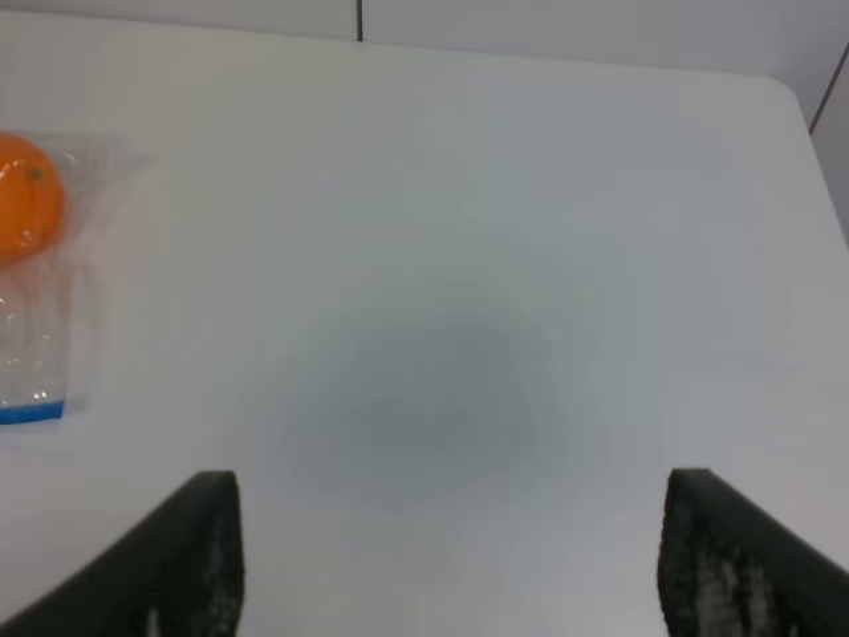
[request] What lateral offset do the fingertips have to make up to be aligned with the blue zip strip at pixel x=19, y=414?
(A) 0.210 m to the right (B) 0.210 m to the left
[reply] B
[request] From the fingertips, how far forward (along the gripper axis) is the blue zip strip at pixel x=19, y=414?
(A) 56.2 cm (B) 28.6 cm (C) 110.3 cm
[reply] B
